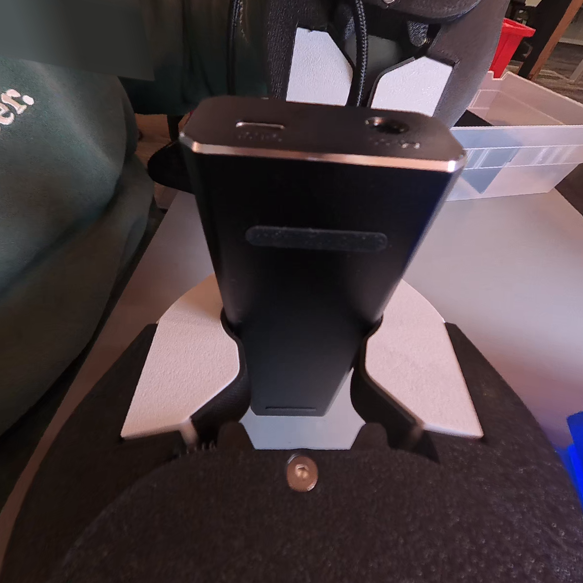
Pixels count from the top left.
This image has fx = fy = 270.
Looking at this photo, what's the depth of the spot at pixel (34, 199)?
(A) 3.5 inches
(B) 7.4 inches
B
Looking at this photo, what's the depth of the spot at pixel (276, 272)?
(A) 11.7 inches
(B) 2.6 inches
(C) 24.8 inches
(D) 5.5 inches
B
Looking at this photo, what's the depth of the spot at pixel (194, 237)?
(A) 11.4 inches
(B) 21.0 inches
A
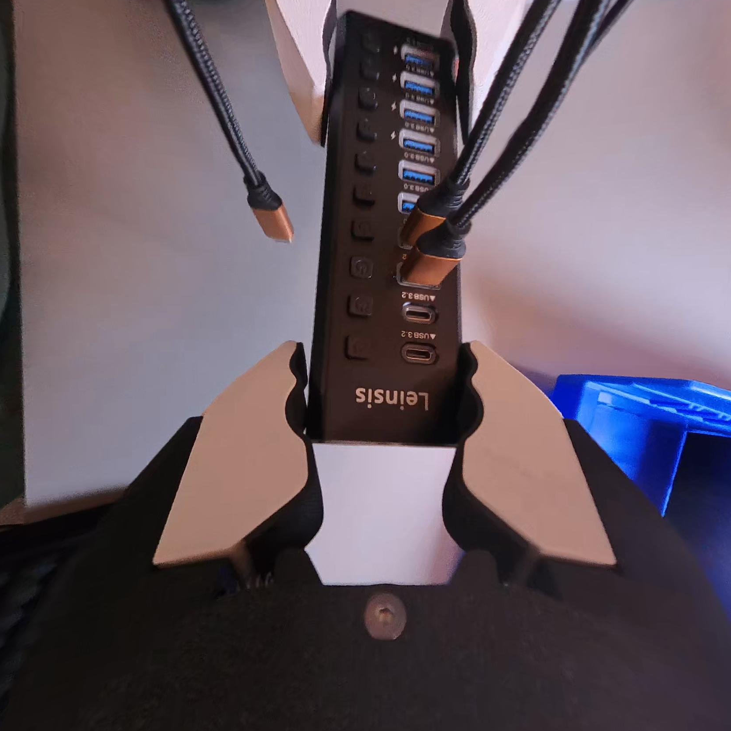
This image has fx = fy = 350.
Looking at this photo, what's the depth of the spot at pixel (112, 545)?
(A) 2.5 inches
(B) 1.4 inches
A
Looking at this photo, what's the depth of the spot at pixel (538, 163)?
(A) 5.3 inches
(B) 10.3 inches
B
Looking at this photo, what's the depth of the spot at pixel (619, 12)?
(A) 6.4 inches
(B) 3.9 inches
A
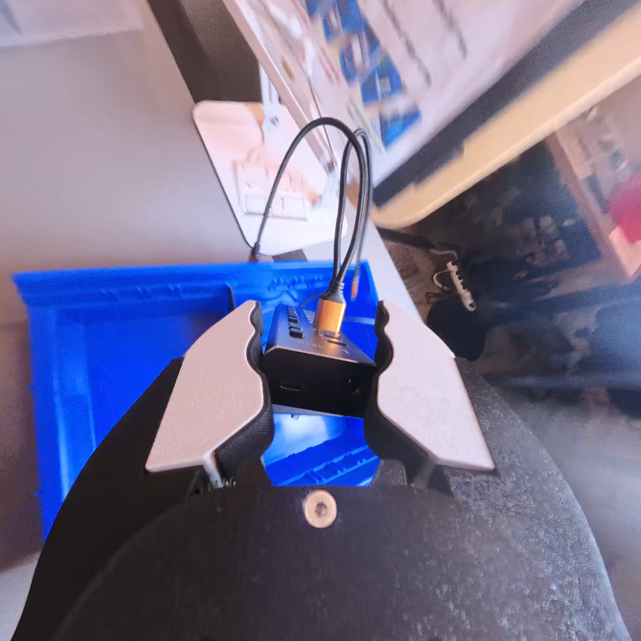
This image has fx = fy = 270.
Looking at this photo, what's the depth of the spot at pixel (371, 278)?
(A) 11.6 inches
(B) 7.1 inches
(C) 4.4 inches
A
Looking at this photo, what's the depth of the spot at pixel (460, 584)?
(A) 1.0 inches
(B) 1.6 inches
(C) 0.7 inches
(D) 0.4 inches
B
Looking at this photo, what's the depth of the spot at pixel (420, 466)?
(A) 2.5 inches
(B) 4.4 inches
A
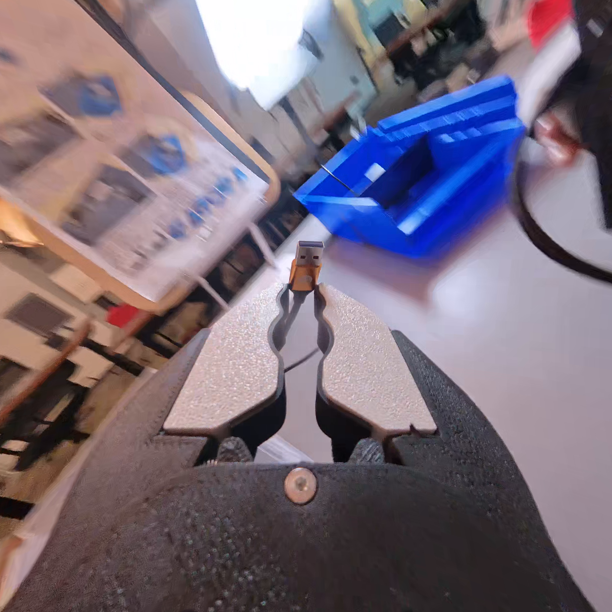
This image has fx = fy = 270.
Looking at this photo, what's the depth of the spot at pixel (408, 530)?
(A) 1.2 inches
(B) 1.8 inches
B
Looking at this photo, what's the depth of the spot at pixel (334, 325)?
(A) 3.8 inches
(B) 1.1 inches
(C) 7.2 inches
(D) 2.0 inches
A
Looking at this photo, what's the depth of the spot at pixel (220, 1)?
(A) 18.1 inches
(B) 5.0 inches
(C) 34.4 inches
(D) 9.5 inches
A
